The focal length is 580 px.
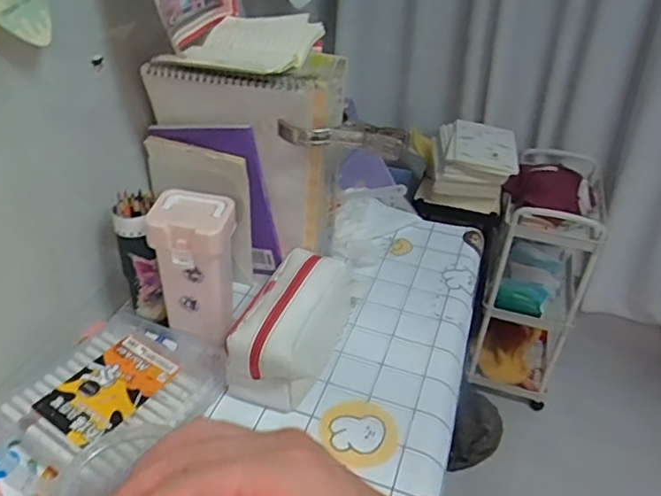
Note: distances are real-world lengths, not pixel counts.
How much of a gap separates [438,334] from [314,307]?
16.8 centimetres

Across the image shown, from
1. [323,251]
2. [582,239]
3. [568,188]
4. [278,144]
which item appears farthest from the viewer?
[568,188]

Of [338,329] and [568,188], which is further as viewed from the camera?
[568,188]

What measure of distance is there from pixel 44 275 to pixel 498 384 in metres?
1.365

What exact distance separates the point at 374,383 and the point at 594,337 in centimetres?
144.2

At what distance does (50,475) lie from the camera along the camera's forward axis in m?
0.487

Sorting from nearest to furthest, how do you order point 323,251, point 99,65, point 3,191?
point 3,191
point 99,65
point 323,251

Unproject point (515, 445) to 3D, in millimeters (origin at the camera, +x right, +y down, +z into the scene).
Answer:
(612, 656, 1947)

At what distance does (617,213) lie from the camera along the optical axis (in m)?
1.762

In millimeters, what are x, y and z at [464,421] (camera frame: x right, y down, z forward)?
(181, 236, 796)

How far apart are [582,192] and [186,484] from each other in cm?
143.2

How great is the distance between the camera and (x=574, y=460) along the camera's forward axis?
1.946m

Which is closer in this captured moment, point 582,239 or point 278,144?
point 278,144

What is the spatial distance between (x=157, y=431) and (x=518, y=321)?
117.9 centimetres

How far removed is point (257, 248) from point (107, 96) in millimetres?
255

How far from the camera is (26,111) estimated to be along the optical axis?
1.639ft

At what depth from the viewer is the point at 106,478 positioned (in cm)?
48.2

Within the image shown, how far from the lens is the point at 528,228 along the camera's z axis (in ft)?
4.476

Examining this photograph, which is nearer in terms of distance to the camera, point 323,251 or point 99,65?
point 99,65

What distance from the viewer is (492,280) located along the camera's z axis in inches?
59.35

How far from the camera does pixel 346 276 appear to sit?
74.1 cm

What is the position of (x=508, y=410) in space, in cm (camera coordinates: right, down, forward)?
(58.4, 53.5, 193.2)

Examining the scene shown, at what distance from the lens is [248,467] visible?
0.857ft
